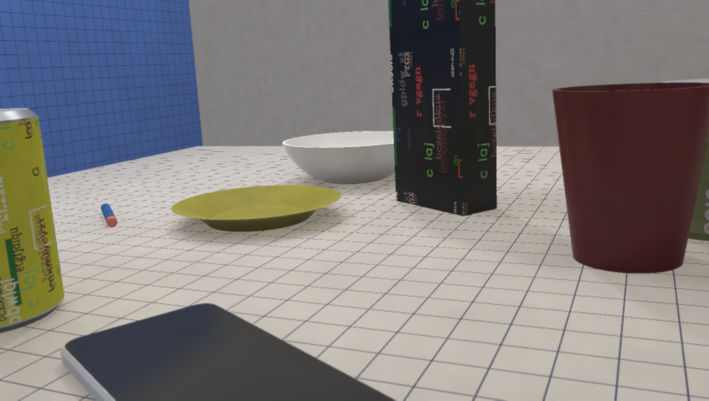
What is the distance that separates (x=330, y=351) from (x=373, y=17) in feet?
11.783

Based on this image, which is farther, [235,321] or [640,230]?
[640,230]

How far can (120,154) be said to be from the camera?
38.91 inches

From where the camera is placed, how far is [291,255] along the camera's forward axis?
0.447 metres

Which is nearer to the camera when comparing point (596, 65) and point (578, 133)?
point (578, 133)

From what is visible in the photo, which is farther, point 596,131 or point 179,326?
point 596,131

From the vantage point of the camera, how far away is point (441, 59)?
0.524 metres

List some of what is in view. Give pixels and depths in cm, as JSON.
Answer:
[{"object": "pen", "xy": [109, 215], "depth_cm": 56.8}, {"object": "cup", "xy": [631, 170], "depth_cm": 35.5}]

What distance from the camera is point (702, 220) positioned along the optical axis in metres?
0.424

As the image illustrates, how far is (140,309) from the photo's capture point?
1.171 ft

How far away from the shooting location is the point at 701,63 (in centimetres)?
288.1

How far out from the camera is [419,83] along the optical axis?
55.2cm

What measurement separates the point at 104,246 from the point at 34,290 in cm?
15.6

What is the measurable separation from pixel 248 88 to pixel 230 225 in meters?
3.913

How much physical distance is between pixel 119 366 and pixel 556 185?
0.483 meters

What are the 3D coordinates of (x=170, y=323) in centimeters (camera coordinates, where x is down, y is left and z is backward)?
(5.8, 8.7, -31.2)

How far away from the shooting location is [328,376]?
25.0cm

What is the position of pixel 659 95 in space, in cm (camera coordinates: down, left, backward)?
(-5.4, -15.8, -34.0)
